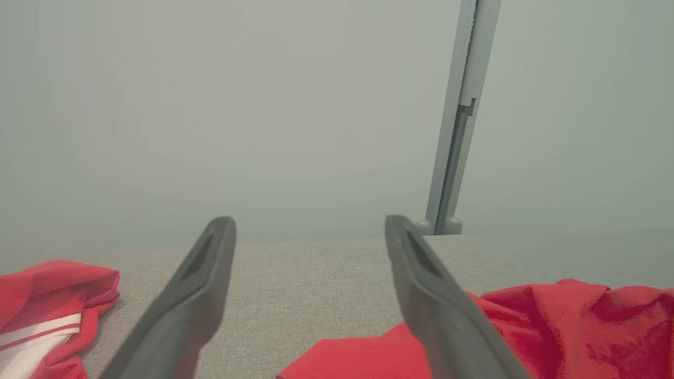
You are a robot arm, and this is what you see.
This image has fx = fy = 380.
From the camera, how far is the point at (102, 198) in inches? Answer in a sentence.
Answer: It's 26.4 inches away.
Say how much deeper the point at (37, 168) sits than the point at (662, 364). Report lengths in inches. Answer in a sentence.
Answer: That's about 14.7 inches.
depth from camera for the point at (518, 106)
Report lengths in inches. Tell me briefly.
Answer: 30.4 inches from the camera.
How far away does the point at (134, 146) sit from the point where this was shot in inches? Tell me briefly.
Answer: Maybe 25.5 inches.
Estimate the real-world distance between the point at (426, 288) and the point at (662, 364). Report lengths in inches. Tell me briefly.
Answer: Best guess: 11.0 inches.
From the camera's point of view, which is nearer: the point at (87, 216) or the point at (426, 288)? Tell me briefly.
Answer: The point at (426, 288), by the look of it.
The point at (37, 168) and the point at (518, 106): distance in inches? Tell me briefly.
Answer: ~35.7 inches
